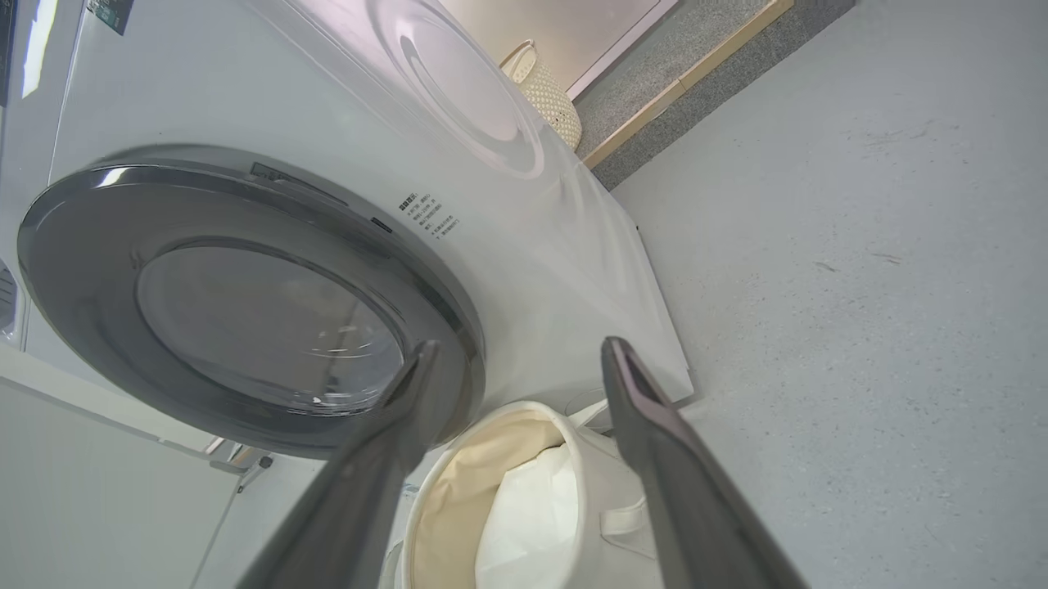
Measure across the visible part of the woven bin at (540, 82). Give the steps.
True size ≈ 25.3 cm
Opposite edges: (513, 51), (582, 129)
Apparent size = √((582 - 513)² + (129 - 51)²) = 104 px
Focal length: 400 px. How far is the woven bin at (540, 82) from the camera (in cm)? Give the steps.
Depth = focal length · true size / apparent size = 400 · 25.3 / 104 = 97.3 cm
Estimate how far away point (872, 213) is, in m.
0.56
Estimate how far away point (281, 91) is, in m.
0.29
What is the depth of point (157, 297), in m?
0.46
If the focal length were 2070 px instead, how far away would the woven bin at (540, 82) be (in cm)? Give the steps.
Depth = focal length · true size / apparent size = 2070 · 25.3 / 104 = 503.6 cm
